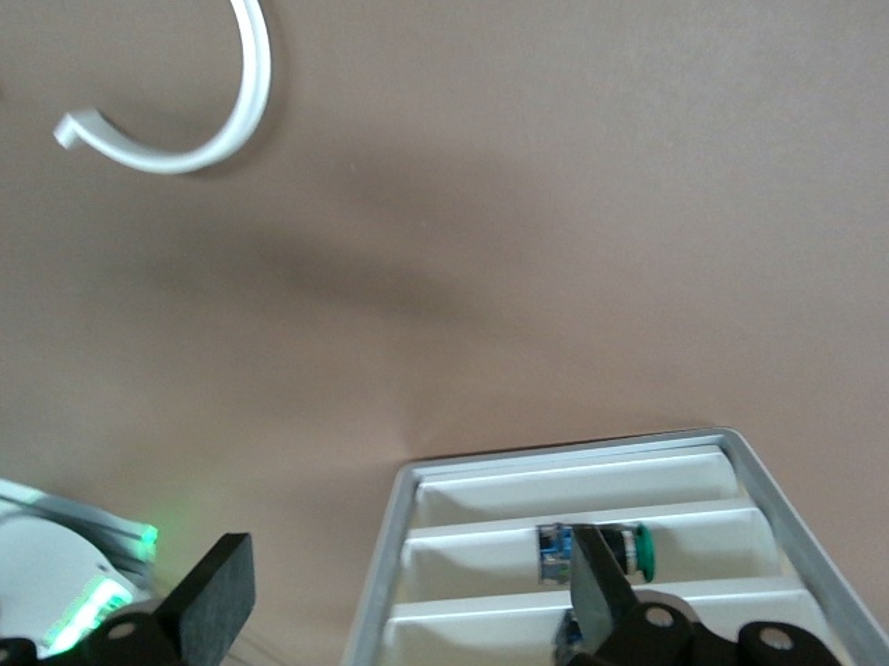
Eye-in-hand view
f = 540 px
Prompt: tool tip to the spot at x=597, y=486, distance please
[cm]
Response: 31.3

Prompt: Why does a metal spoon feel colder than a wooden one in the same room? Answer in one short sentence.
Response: Metal conducts heat away from your hand faster than wood does.

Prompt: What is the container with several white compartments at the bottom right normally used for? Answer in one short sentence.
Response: It is normally used for holding and sorting small items.

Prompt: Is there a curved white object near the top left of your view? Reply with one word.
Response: Yes

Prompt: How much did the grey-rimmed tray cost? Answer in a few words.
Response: Can't tell from the photo.

